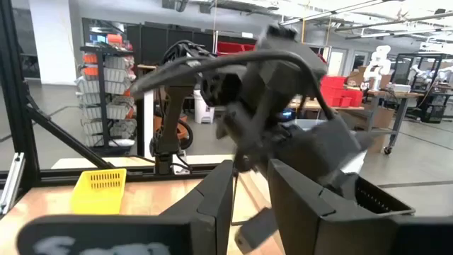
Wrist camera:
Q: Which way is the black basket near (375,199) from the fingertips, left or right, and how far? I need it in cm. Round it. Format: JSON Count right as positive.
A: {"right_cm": 22}
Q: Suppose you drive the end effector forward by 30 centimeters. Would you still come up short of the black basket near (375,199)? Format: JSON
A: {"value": false}
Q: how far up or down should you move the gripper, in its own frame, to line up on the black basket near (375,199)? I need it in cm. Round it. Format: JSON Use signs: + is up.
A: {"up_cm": -18}
